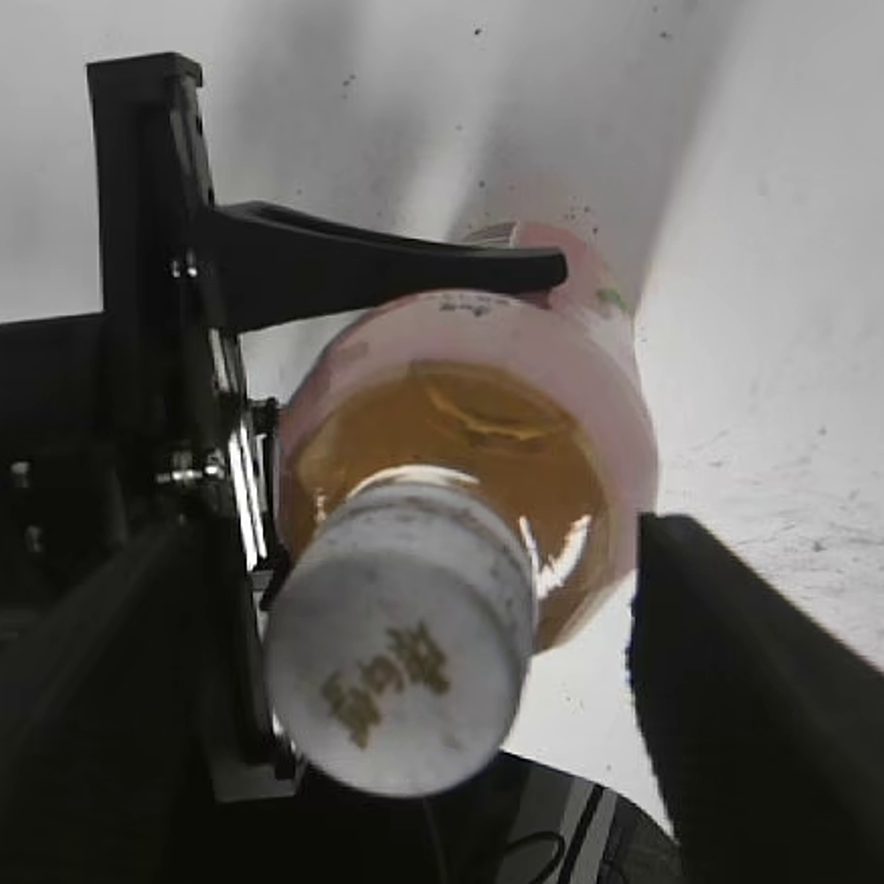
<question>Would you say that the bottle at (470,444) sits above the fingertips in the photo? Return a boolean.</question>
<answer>True</answer>
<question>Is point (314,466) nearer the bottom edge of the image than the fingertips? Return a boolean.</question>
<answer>False</answer>
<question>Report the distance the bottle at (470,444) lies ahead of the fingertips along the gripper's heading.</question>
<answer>16 mm</answer>
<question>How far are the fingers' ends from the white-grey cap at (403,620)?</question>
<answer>24 mm</answer>
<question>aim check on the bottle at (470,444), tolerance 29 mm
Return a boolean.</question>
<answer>True</answer>
